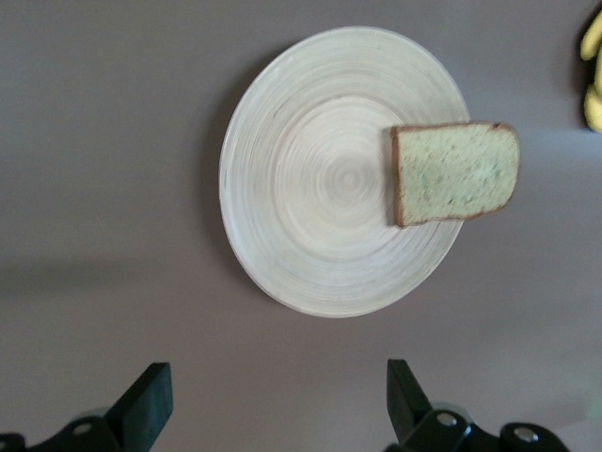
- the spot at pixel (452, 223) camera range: 453 millimeters.
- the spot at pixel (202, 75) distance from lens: 342 millimeters.
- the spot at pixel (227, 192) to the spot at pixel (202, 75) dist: 113 millimeters.
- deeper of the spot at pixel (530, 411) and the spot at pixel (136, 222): The spot at pixel (530, 411).
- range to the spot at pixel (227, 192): 339 millimeters.
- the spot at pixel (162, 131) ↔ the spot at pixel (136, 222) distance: 91 millimeters.
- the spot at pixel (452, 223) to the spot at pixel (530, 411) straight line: 482 millimeters.
